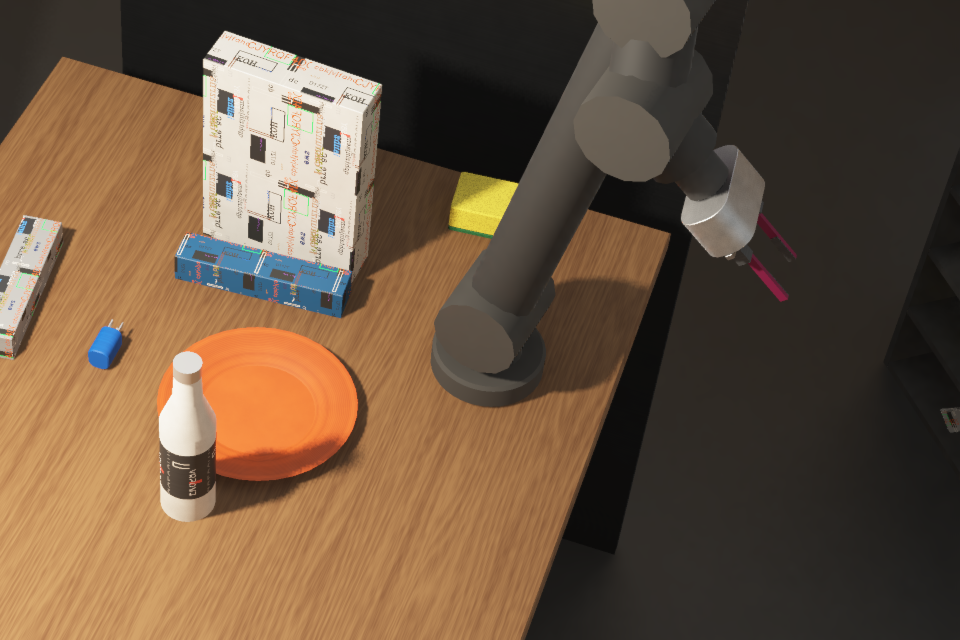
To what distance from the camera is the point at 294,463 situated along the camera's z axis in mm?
2433

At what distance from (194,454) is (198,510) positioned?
0.327 feet

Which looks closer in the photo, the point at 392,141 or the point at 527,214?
the point at 527,214

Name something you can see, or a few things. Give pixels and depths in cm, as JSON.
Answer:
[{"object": "box", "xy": [288, 153], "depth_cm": 251.8}, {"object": "bottle", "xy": [187, 444], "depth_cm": 228.3}]

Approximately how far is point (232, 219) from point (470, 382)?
0.369 metres

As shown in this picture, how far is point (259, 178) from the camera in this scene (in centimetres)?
256.6

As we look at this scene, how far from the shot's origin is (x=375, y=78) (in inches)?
118.44

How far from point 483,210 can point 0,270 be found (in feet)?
1.926

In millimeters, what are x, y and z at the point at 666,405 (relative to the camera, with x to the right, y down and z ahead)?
(326, 150, 3818)

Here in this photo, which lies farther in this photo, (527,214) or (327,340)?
(327,340)

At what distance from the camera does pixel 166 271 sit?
2.627m

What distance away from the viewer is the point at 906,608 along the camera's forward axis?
357.4 cm

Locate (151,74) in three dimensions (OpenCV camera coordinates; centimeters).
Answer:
(-47.2, -35.3, 313.6)

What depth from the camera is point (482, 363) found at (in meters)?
2.488

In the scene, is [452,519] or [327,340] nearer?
[452,519]

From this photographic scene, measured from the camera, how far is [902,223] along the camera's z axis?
13.727ft

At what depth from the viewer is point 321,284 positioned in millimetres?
2583

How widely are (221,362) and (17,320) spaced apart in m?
0.237
